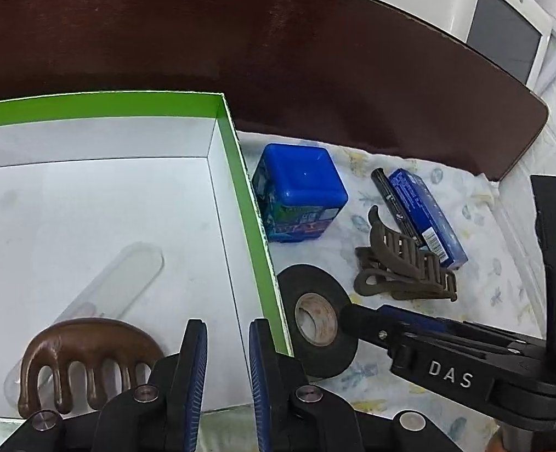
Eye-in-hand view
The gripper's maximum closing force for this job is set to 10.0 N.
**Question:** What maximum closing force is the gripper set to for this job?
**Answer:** The maximum closing force is set to 10.0 N.

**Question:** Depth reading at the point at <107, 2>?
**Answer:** Estimated at 16.1 cm.

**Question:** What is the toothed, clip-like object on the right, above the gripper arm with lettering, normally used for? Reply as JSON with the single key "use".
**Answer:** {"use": "holding hair in place"}

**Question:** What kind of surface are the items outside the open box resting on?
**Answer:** They are resting on a light-coloured cloth with a printed floral pattern.

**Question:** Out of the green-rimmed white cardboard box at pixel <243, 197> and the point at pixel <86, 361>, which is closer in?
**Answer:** The point at pixel <86, 361> is nearer the lens.

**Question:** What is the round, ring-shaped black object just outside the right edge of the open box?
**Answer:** A roll of black tape

